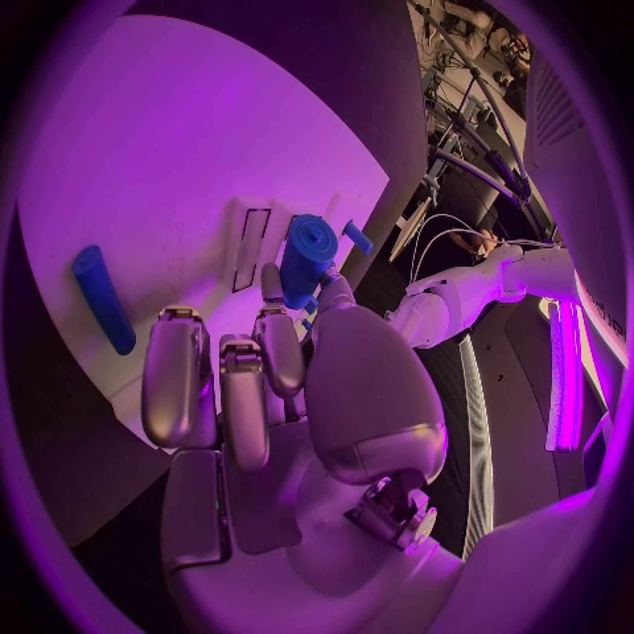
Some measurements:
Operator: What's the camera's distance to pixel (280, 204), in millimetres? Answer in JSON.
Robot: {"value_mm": 126}
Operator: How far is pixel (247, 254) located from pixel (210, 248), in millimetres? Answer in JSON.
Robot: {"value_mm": 28}
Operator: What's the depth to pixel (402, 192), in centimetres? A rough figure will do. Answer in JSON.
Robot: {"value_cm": 40}
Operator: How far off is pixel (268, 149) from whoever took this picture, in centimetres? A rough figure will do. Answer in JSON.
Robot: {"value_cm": 9}
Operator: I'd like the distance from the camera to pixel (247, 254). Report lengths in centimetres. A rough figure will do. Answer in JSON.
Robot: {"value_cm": 12}
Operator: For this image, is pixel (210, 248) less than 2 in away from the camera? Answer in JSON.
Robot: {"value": false}
